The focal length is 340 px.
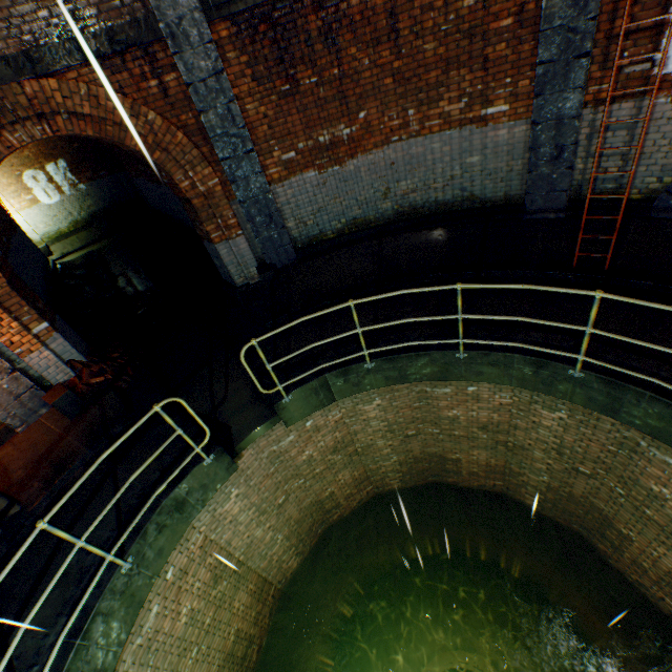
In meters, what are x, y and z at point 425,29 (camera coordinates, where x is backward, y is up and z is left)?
(-5.30, 4.83, -1.42)

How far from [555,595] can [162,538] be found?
11372 millimetres

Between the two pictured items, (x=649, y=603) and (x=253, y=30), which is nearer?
(x=253, y=30)

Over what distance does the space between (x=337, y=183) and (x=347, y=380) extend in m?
4.12

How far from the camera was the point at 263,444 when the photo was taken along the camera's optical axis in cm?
606

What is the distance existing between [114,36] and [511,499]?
38.0 ft

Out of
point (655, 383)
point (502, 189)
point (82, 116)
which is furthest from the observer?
point (502, 189)

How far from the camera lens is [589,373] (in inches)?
167

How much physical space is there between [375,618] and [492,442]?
29.3 feet

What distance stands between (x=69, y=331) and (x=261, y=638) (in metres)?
7.48

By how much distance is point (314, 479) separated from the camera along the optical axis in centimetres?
730

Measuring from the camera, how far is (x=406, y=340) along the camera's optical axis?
5547mm

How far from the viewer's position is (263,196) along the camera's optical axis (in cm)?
671

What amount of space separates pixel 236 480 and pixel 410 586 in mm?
9773

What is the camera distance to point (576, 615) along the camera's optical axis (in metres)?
9.24

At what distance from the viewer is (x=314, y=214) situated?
288 inches

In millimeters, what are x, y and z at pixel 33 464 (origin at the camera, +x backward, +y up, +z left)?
(-5410, -2071, 4878)

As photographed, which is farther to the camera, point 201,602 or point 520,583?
point 520,583

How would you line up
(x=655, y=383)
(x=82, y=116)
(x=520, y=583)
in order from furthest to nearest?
(x=520, y=583) > (x=82, y=116) > (x=655, y=383)

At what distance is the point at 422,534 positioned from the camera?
431 inches

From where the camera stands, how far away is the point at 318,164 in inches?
264

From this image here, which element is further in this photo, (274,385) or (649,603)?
(649,603)

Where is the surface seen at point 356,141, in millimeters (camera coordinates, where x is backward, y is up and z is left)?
(-6461, 3745, -394)
